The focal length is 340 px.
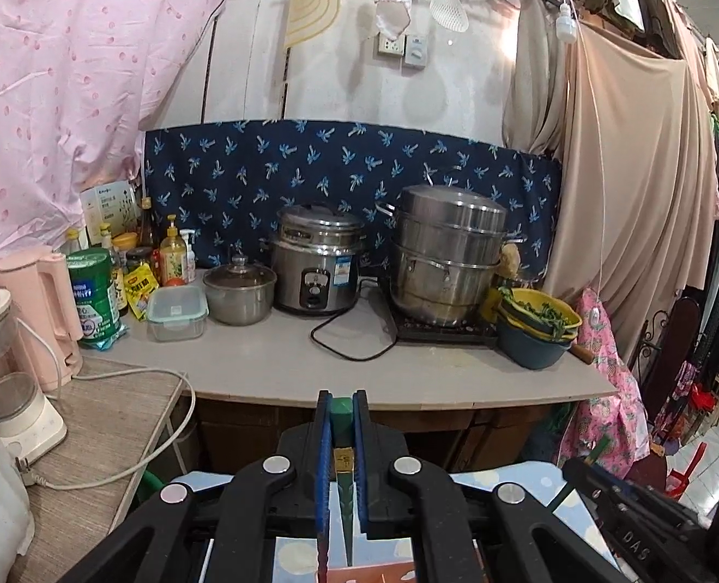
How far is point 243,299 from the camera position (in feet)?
2.520

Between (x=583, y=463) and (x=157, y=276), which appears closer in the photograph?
(x=583, y=463)

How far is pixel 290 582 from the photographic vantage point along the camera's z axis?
0.937ft

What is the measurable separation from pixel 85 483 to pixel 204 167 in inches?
37.63

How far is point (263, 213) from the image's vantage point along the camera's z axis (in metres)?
1.040

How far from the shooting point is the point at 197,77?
903mm

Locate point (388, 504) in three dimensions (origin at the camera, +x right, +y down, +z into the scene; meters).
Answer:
(0.007, 0.048, 0.065)

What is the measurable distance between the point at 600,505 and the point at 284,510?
0.186 meters

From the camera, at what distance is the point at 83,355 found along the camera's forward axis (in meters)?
0.516

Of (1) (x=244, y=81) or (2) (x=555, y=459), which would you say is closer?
(2) (x=555, y=459)

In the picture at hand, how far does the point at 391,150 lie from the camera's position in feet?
3.231

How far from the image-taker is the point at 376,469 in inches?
2.97

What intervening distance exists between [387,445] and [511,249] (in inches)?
37.32

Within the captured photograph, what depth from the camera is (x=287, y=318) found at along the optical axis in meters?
0.857

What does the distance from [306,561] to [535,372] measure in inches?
27.22

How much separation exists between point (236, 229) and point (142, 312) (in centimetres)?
44.9

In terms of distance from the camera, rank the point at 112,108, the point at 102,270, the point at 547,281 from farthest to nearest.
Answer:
1. the point at 547,281
2. the point at 112,108
3. the point at 102,270

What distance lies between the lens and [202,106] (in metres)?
0.949

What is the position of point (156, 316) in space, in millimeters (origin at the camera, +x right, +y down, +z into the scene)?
(-449, 50, 646)

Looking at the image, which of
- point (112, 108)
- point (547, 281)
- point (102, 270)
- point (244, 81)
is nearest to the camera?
point (102, 270)

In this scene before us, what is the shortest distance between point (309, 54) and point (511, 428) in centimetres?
135.8

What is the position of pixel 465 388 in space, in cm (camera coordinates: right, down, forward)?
(22.8, 20.3, 66.8)

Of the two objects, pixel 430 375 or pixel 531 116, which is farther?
pixel 531 116
